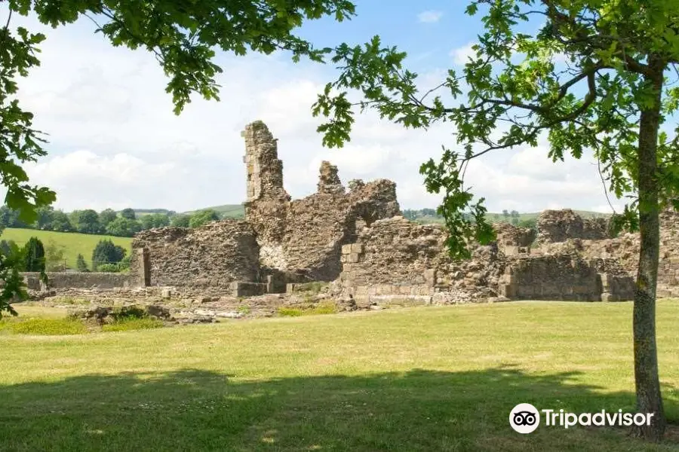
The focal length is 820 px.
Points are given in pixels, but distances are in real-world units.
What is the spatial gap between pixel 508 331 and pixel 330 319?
18.2 ft

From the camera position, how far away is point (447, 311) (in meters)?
21.9

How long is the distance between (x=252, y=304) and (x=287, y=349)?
11836 millimetres

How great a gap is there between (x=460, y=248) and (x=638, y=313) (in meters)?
1.96

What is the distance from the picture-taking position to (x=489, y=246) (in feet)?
85.3

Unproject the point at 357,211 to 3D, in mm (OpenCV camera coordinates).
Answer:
(808, -643, 35750)

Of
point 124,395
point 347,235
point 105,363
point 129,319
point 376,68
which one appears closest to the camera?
point 376,68

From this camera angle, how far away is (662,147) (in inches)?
357

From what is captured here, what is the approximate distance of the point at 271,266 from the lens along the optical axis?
38.4 metres

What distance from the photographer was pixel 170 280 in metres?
37.9

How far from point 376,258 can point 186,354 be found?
13.6 meters

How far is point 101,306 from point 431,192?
49.3ft

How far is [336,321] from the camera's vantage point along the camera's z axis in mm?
20781

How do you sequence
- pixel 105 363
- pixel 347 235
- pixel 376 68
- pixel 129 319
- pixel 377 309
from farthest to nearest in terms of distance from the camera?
pixel 347 235 → pixel 377 309 → pixel 129 319 → pixel 105 363 → pixel 376 68

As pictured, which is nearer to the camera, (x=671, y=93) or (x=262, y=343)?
(x=671, y=93)

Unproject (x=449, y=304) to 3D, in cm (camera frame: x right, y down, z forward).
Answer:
(338, 243, 2519)

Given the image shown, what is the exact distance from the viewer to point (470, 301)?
25125 mm

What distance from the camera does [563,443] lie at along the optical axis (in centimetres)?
863

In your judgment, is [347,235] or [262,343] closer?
[262,343]

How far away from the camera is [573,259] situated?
88.2 feet

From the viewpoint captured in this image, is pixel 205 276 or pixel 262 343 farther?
pixel 205 276

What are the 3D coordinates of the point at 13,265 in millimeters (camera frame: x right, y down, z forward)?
(-2657, 323, 6676)

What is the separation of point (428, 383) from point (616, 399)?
2.53 m
